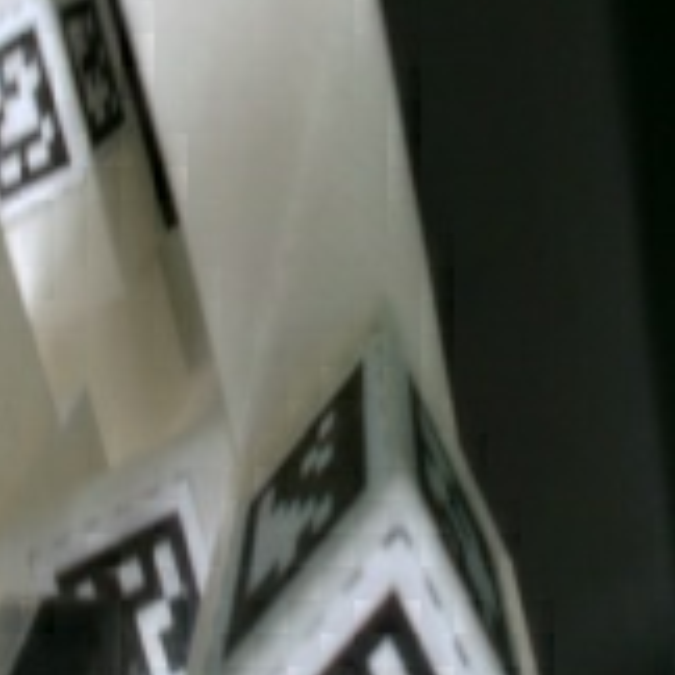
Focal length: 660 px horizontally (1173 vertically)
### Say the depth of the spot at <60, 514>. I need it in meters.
Approx. 0.097 m

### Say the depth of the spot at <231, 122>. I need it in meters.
Approx. 0.084 m

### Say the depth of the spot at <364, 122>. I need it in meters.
Approx. 0.082 m

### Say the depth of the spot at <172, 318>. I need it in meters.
Approx. 0.184 m

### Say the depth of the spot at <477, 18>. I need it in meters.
Approx. 0.177 m

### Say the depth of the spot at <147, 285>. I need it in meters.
Approx. 0.172 m

